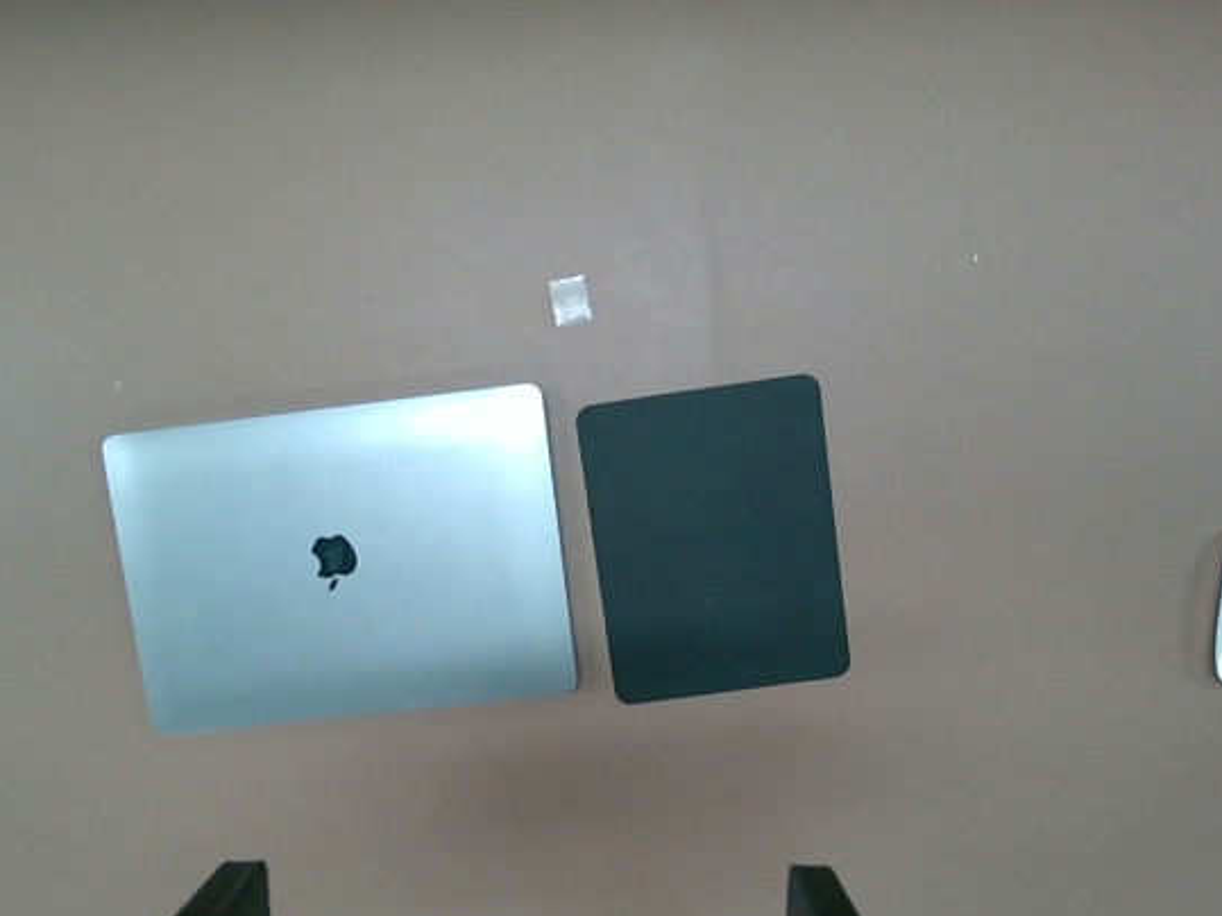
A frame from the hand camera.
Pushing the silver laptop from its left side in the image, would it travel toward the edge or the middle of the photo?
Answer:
the middle
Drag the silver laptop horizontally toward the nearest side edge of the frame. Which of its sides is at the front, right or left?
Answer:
left
